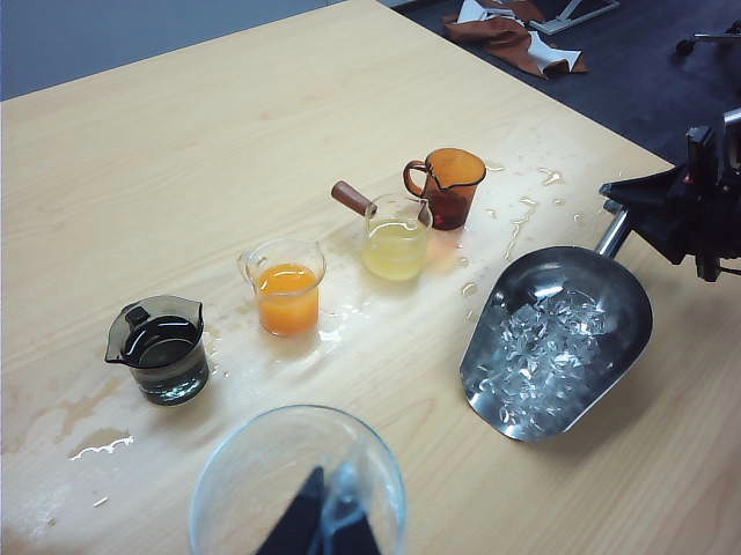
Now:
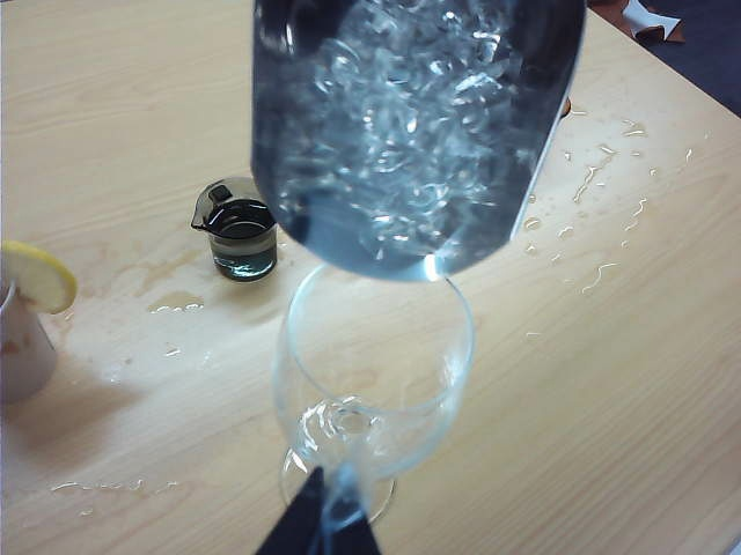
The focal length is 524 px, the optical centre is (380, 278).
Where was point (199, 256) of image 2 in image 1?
[123, 384]
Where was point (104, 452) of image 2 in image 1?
out of view
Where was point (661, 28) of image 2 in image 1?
[565, 61]
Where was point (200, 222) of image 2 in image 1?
[116, 354]
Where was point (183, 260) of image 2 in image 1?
[106, 392]
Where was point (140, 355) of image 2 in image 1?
[66, 512]
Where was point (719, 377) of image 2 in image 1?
[676, 420]
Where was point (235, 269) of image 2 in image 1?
[164, 394]
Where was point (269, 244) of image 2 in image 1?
[196, 360]
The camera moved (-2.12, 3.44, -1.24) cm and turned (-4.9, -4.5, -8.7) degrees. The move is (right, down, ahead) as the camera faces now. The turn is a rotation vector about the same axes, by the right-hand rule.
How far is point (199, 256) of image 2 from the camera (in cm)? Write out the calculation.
Same point in image 1: (123, 384)
Lens distortion: small
Corrected for the turn = (123, 384) rotated by (4.9, 4.5, 8.7) degrees = (165, 300)
Disparity in y = 300 - 256 = 44 px
Pixels from centre = 300 - 278 = 22 px
Depth = (focal length × move down - pixels from centre × move ahead) / disparity = (524 × 3.44 - 22 × (-1.24)) / 44 = (1802.56 - (-27.28)) / 44 = 1829.84 / 44 = 41.6 cm
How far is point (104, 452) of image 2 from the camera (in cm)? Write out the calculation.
Same point in image 1: out of view, so can't triangulate
Depth ≈ 33.0 cm
